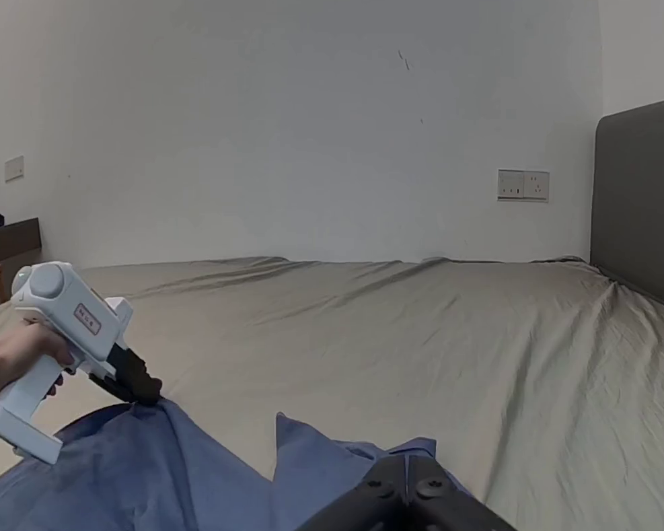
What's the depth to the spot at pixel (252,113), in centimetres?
approx. 121.4 centimeters

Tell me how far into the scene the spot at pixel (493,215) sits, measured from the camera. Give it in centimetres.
approx. 114.7 centimeters

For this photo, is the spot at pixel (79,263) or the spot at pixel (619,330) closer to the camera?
the spot at pixel (619,330)

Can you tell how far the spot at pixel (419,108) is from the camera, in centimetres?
approx. 111.9 centimeters

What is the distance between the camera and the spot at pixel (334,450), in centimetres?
approx. 33.8 centimeters

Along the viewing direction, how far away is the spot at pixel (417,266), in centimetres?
approx. 111.7 centimeters

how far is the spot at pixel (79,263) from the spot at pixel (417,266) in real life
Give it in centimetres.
approx. 141.9 centimeters

